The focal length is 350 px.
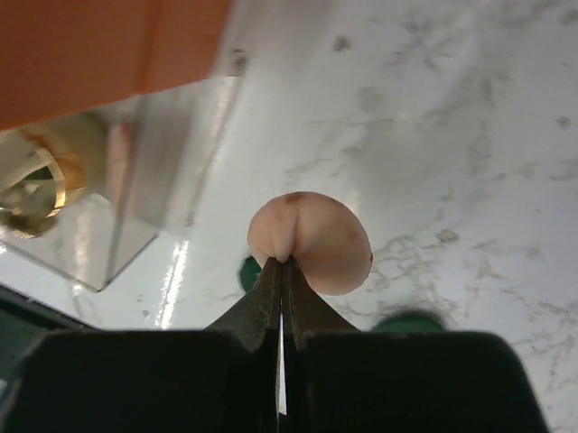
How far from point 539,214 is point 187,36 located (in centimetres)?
20.7

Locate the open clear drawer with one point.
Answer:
(136, 193)

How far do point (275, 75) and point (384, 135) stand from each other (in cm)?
6.9

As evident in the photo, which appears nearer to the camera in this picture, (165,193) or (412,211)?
(412,211)

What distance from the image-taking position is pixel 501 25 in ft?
0.54

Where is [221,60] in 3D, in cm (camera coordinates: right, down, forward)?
(-3.7, -8.8, 19.8)

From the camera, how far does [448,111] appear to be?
0.18 metres

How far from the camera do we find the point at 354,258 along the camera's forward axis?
141 millimetres

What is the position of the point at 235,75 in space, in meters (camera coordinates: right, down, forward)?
(-0.030, -0.081, 0.200)

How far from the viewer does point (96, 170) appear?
218mm

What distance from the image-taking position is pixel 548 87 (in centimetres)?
17.1

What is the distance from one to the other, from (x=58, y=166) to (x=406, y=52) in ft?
0.64

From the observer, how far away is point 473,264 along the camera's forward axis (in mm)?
221

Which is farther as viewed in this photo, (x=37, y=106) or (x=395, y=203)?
(x=395, y=203)

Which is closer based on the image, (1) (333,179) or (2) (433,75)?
(2) (433,75)

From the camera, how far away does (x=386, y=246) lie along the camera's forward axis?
0.23m

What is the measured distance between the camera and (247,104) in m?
0.21

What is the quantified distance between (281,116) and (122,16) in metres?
0.11
